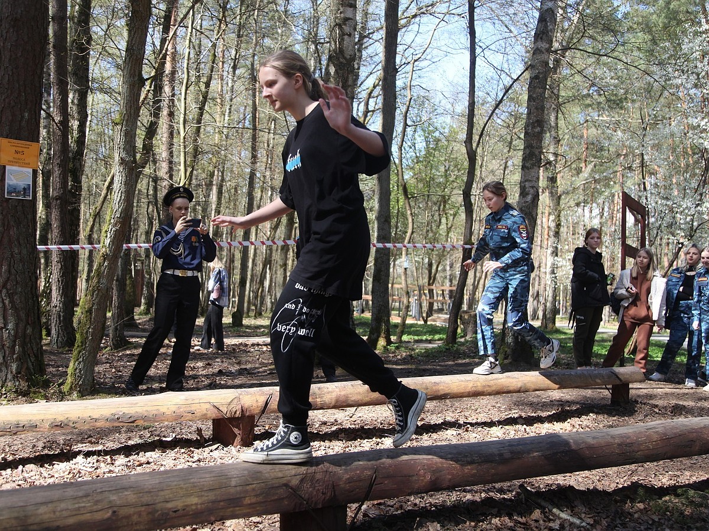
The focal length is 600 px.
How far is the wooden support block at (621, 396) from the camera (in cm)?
677.7
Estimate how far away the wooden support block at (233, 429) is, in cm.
473.0
